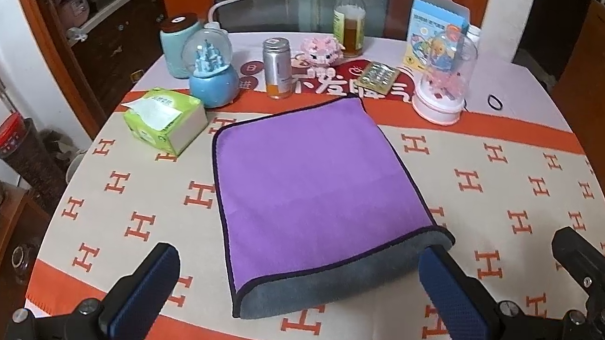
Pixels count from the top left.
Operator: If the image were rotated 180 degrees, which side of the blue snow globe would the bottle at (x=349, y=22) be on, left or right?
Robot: left
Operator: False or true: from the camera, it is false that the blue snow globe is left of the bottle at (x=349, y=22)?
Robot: false
